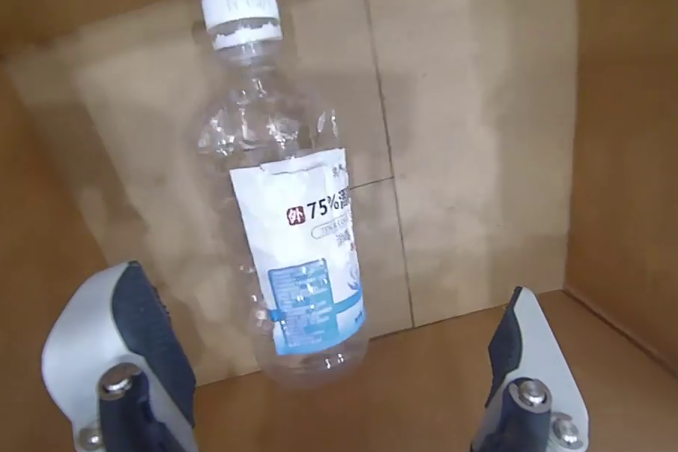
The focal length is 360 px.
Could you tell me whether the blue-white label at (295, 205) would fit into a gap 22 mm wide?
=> Nope
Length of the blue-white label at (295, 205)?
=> 89 mm
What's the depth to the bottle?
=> 142 mm
